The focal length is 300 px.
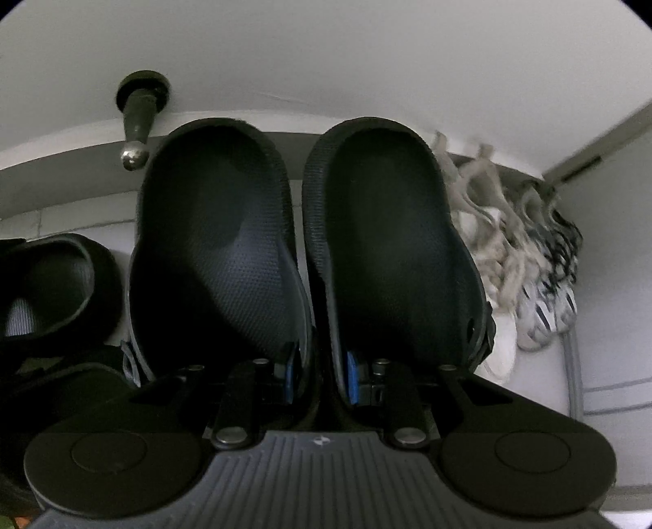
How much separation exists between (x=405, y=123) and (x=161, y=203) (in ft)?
0.732

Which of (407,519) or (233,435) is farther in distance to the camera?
(233,435)

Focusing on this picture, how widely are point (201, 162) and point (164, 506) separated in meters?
0.131

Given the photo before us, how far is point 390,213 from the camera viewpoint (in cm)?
12.9

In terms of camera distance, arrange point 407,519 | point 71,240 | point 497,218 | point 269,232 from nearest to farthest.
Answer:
1. point 407,519
2. point 269,232
3. point 71,240
4. point 497,218

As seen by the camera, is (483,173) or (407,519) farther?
(483,173)

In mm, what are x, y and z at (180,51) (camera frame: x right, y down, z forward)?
(-85, -132, 126)

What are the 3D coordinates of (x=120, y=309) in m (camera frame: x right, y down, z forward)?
(-0.166, 0.025, 0.204)

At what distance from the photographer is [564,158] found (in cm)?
35.0

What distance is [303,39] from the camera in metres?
0.144

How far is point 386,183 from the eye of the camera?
5.07 inches

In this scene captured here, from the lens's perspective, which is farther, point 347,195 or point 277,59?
point 277,59

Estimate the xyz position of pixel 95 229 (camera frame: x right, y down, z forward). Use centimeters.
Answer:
(-20.3, -4.2, 21.0)

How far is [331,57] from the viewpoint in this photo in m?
0.162

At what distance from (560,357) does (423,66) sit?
507mm

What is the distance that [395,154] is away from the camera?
0.129 meters

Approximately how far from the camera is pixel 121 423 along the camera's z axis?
51mm

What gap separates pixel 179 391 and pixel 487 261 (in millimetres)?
257

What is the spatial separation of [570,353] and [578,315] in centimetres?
8.2

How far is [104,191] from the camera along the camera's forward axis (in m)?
0.201

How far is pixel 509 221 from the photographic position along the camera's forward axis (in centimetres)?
27.0

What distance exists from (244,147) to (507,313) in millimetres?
255

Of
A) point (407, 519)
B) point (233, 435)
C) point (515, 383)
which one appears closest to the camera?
point (407, 519)
